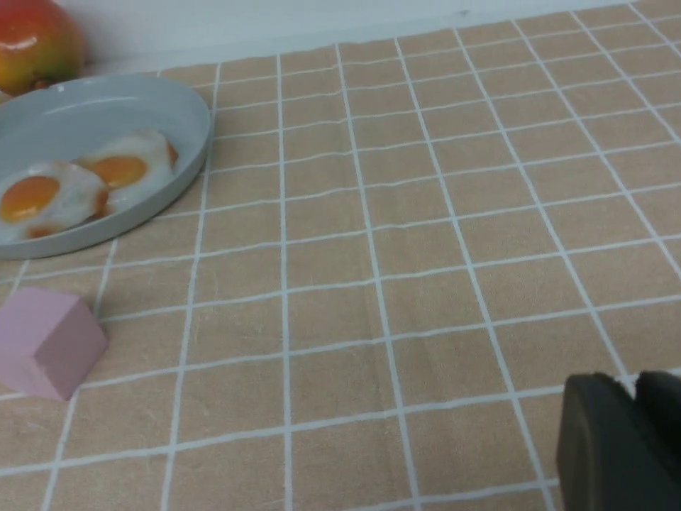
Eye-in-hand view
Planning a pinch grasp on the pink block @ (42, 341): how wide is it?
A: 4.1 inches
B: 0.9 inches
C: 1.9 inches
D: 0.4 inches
C
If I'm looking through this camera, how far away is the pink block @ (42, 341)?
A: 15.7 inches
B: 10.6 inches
B
